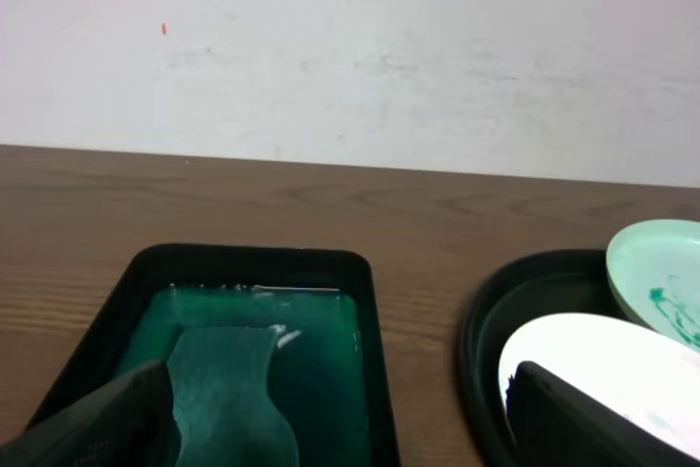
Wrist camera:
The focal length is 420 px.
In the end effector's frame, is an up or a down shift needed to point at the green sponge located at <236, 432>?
Down.
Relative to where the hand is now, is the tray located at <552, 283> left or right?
Right.
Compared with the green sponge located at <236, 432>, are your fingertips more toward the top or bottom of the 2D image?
Top.
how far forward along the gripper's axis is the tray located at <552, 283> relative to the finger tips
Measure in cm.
26.8 centimeters.
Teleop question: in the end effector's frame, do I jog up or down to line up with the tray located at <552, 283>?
Down.
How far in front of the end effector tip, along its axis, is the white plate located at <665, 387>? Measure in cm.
15.0 centimeters.
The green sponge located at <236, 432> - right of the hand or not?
No.
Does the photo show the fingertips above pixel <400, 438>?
Yes.
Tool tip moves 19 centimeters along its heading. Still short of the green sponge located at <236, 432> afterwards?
No.
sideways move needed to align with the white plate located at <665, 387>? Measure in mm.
Right by 233 millimeters.
